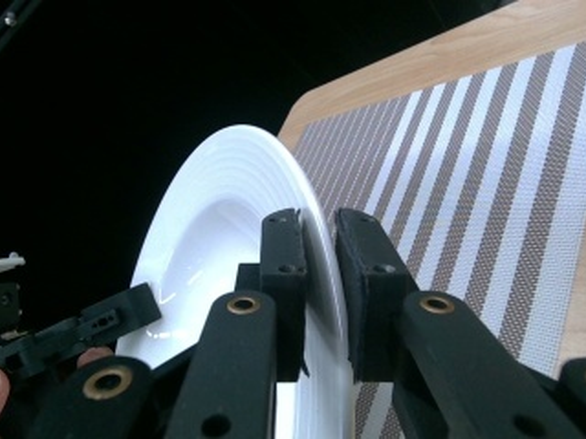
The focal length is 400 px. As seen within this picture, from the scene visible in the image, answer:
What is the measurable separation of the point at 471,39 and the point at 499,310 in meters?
0.238

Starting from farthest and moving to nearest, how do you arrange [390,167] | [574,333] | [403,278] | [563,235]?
1. [390,167]
2. [563,235]
3. [574,333]
4. [403,278]

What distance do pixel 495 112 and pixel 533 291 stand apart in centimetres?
13.4

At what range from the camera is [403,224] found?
0.278 metres

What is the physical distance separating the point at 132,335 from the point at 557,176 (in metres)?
0.253

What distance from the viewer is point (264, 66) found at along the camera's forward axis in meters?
1.138

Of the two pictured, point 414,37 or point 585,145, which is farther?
point 414,37

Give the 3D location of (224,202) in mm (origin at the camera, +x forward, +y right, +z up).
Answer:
(190, -33, 8)

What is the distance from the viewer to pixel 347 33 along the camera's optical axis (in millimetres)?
1235

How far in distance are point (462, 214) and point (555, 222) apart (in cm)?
5.2

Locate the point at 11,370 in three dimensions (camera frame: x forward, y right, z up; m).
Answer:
(0.202, -0.146, -0.078)

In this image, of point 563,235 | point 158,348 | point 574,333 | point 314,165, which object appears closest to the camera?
point 574,333

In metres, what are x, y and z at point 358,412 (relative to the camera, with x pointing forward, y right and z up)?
(0.228, 0.037, -0.111)

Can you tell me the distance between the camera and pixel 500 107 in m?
0.270

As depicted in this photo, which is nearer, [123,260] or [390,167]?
[390,167]

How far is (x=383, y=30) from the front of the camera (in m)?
1.289

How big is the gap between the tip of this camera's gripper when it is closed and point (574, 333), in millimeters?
137

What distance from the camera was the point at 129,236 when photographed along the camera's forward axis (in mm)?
1045

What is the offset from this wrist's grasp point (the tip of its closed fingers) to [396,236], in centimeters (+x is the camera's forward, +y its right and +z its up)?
(16.5, 6.5, -0.6)

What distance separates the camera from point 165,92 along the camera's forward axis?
1013mm

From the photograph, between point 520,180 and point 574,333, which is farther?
point 520,180

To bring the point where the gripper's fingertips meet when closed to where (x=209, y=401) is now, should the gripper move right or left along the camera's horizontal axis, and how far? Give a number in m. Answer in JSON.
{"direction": "left", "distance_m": 0.017}

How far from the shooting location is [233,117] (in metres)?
1.124

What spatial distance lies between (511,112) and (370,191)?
11.2 cm

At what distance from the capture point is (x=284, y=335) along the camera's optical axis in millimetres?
77

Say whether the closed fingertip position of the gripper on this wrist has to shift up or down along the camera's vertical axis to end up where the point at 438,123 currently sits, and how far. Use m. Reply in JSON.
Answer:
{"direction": "up", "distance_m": 0.080}

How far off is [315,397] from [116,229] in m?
1.047
